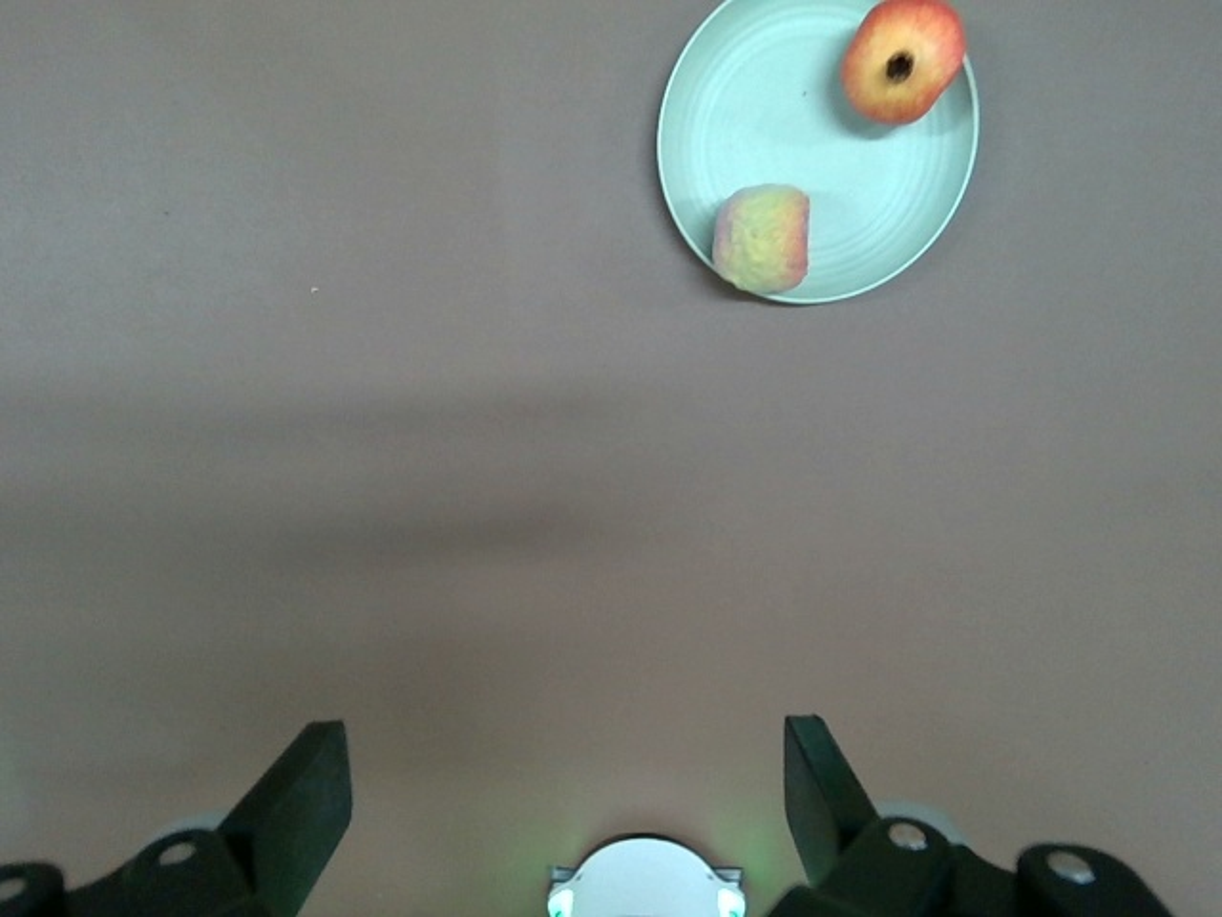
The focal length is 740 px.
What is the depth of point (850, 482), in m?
0.607
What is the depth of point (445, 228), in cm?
57.0
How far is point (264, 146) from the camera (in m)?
0.560
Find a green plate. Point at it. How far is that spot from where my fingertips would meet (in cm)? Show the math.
Where the fingertips would meet: at (567, 730), depth ≈ 16.4 cm
Green plate: at (757, 113), depth ≈ 53.7 cm
Forward = object depth - fingertip depth = 53.7 - 16.4 = 37.3 cm
Right of the fingertips ≈ 11.4 cm
Down from the fingertips ≈ -31.4 cm
Straight-line distance = √(forward² + right² + down²) = √(37.3² + 11.4² + (-31.4)²) = 50.1 cm
